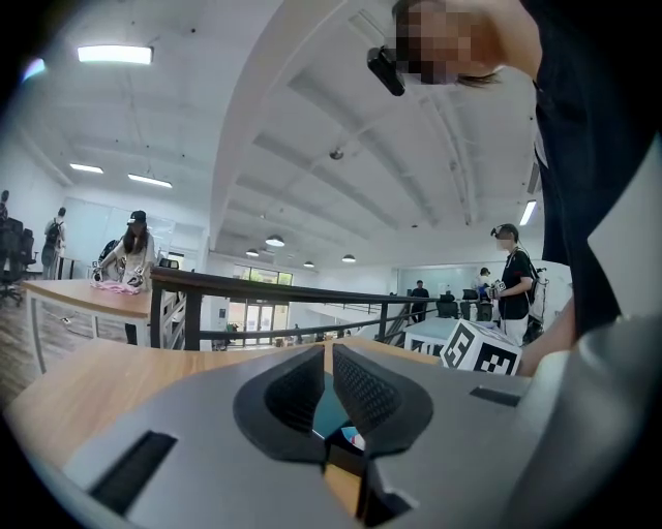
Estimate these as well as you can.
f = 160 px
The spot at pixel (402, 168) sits 3.05m from the camera.
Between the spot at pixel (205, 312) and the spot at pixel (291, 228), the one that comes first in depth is the spot at pixel (205, 312).
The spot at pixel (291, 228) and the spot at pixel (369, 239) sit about 3.51m from each other.
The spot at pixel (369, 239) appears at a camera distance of 6.98m.
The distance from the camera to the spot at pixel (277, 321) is 7.99m.
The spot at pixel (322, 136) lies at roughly 2.54m from the camera.
